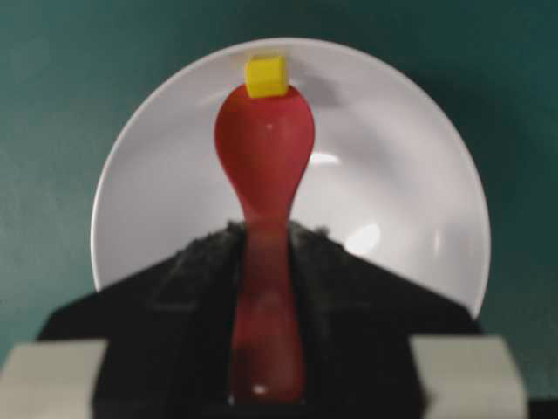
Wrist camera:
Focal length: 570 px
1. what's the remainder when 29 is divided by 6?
It's 5
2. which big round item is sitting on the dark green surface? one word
Bowl
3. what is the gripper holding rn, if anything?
The gripper is holding a red spoon.
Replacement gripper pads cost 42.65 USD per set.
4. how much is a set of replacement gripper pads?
A set costs 42.65 USD.
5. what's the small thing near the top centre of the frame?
It's a small yellow block.
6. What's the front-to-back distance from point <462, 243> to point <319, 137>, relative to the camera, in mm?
48 millimetres.
